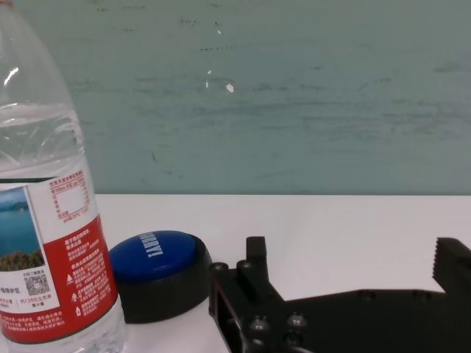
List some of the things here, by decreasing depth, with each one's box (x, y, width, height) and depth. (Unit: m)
- blue push button: [110, 231, 86, 52]; 0.303 m
- clear plastic water bottle: [0, 0, 125, 353]; 0.223 m

